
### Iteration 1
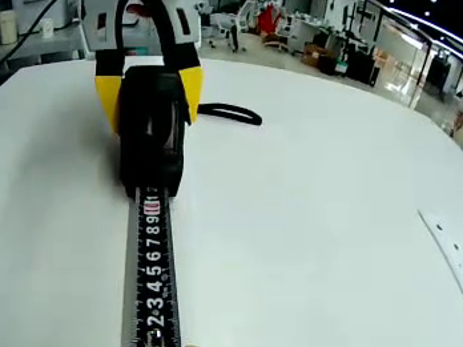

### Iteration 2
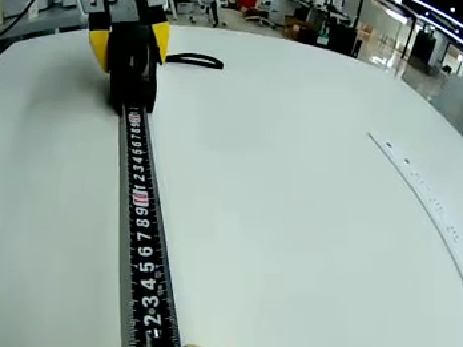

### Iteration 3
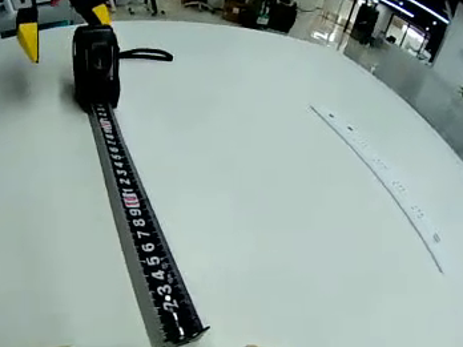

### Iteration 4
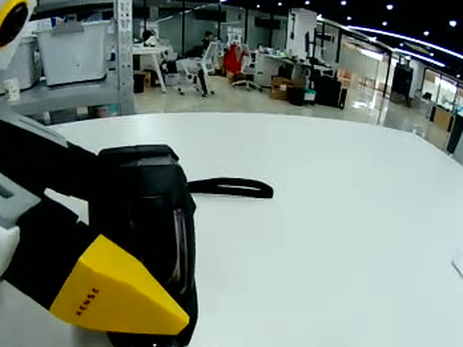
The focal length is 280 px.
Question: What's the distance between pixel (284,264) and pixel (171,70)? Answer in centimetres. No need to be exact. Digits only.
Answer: 488

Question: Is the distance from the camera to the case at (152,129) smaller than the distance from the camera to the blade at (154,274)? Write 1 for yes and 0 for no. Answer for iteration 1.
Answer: 0

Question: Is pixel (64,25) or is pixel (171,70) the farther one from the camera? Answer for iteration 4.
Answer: pixel (171,70)

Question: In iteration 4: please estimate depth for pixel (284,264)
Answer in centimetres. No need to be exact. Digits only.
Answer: 20

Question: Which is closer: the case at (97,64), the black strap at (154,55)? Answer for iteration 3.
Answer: case

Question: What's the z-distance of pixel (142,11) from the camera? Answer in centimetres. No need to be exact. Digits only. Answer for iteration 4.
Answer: 524

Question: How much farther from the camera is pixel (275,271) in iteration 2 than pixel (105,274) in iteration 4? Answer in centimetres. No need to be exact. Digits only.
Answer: 10

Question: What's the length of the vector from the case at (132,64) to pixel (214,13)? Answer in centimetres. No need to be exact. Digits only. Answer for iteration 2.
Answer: 438

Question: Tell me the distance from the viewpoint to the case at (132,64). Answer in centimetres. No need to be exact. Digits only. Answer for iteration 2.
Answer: 23

